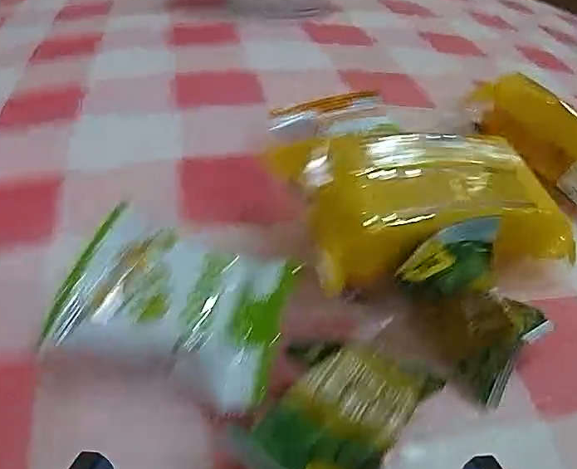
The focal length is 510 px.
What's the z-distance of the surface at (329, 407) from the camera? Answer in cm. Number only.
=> 12.8
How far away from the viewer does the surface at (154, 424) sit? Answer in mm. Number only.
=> 141
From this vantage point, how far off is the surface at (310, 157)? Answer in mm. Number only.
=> 187
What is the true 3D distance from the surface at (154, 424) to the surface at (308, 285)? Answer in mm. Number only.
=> 78
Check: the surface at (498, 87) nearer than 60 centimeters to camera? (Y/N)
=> Y.
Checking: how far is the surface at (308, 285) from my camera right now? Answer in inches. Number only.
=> 7.5
